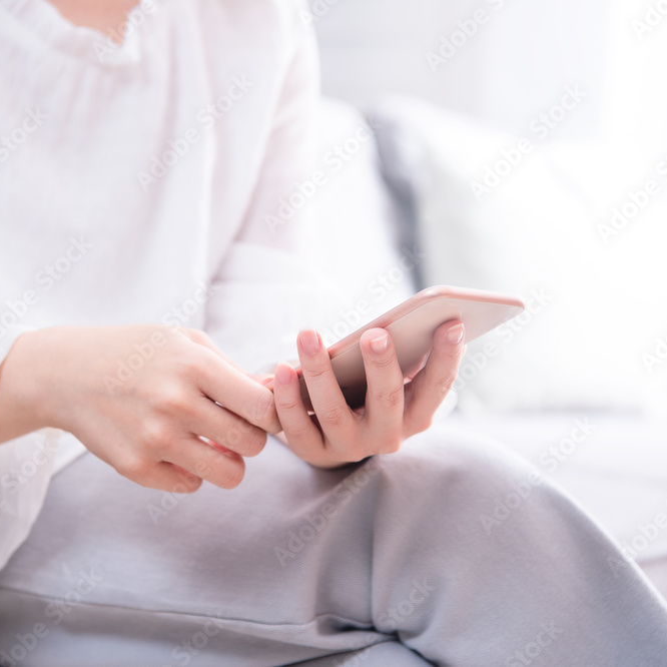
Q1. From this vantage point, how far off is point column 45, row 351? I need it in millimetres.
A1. 604 millimetres

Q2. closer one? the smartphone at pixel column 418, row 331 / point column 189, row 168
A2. the smartphone at pixel column 418, row 331

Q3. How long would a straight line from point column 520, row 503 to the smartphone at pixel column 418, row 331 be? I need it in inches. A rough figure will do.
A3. 5 inches

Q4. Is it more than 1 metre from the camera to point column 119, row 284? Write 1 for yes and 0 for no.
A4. 0

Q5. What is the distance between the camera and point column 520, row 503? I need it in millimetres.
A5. 585 millimetres

